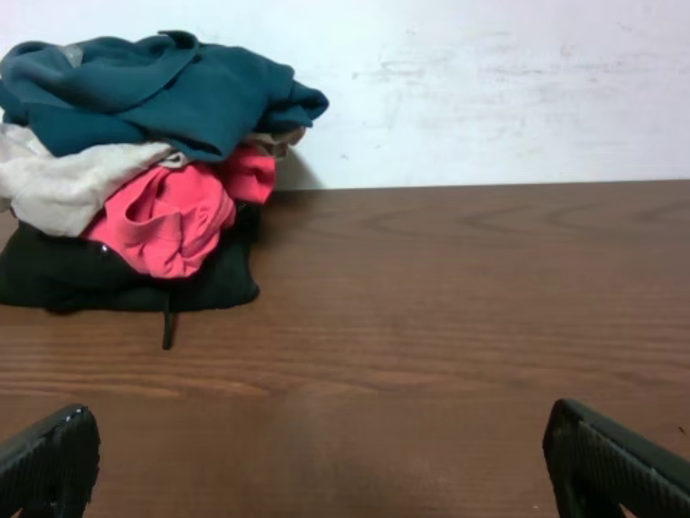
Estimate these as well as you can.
Let me know the depth of pixel x=237, y=347. I need it in centimeters. No need to be exact. Format: JSON
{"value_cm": 36}
Can you tell how far pixel x=635, y=453 is from the camera? I need it in centimeters. No need to be exact. Format: JSON
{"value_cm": 7}
Measure how far pixel x=237, y=347 and pixel x=548, y=356 are from each other. I need it in centimeters. No need to be exact. Format: JSON
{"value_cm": 23}
Which is the more distant of pixel x=548, y=356 and pixel x=629, y=39? Format: JSON
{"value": "pixel x=629, y=39"}
How far away does pixel x=486, y=151 sit from the point where this was shot? I need it in centimeters. No need to be exact. Format: JSON
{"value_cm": 61}
Measure how far pixel x=486, y=151 and pixel x=546, y=158 are from each other. I need it in centimeters. No need to be exact. Format: JSON
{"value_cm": 8}
Quick one: depth of pixel x=546, y=158? I need it in centimeters. No need to be exact. Format: JSON
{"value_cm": 62}
